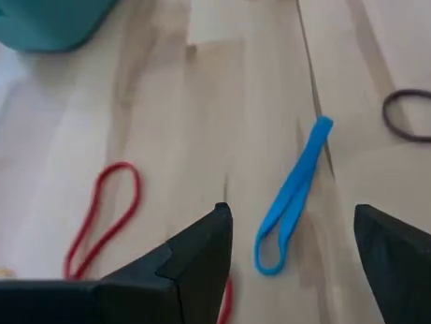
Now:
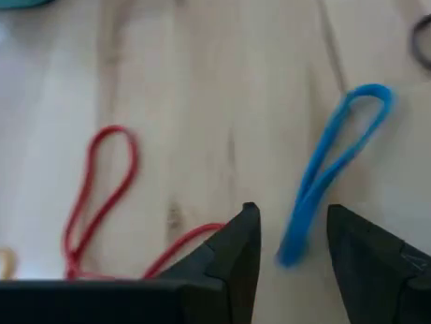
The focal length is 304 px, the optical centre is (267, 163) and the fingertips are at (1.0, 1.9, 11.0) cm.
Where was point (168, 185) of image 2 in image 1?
[167, 218]
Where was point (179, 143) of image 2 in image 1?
[179, 181]
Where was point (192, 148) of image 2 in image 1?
[191, 186]
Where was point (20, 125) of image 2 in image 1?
[33, 157]
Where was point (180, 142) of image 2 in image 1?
[181, 180]
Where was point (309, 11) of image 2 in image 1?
[301, 78]
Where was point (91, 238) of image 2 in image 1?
[88, 266]
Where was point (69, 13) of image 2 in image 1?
[91, 59]
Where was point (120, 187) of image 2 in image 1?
[122, 218]
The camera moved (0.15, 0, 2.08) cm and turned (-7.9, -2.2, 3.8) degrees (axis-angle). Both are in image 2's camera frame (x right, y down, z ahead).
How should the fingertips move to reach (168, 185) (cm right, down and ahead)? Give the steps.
Match in image 1: (167, 218)
Lens distortion: small
Corrected for the turn = (167, 218) rotated by (7.9, 2.2, -3.8) degrees = (184, 181)
Shift in x = 184 - 168 = 16 px
Pixels from centre = 184 - 267 = -83 px
Depth = (focal length * move right - pixels from centre * move ahead) / shift = (304 * 0.15 - (-83) * 2.08) / 16 = (45.6 - (-172.64)) / 16 = 218.24 / 16 = 13.6 cm
Right of the camera = (x - centre x) * depth / focal length = (168 - 267) * 13.6 / 304 = -4.4 cm
Down from the camera = (y - centre y) * depth / focal length = (185 - 163) * 13.6 / 304 = 1.0 cm
From the fingertips = (right, down, depth) - fingertips = (-4.4, 1.0, 13.6) - (1.0, 1.9, 11.0) = (-5.4, -0.9, 2.6) cm
Between the fingers? no
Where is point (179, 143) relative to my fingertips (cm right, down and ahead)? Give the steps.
Match in image 1: (179, 181)
Lens distortion: small
Corrected for the turn = (179, 181) rotated by (7.9, 2.2, -3.8) degrees = (192, 144)
Shift in x = 192 - 179 = 13 px
Pixels from centre = 192 - 267 = -75 px
Depth = (focal length * move right - pixels from centre * move ahead) / shift = (304 * 0.15 - (-75) * 2.08) / 13 = (45.6 - (-156)) / 13 = 201.6 / 13 = 15.5 cm
Right of the camera = (x - centre x) * depth / focal length = (179 - 267) * 15.5 / 304 = -4.5 cm
Down from the camera = (y - centre y) * depth / focal length = (143 - 163) * 15.5 / 304 = -1.0 cm
From the fingertips = (right, down, depth) - fingertips = (-4.5, -1.0, 15.5) - (1.0, 1.9, 11.0) = (-5.5, -2.9, 4.5) cm
Between the fingers? no
